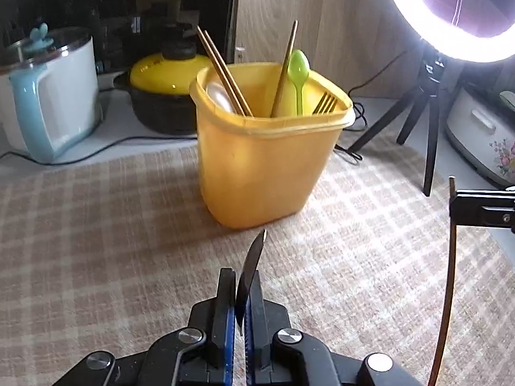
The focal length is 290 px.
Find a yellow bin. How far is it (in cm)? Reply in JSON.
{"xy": [260, 166], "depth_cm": 24.5}
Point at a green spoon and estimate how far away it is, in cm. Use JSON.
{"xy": [297, 72], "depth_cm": 29.1}
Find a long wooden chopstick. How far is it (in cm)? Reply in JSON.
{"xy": [289, 48], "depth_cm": 28.9}
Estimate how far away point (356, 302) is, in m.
0.274
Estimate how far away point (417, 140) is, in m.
0.534
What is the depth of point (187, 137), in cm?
42.9
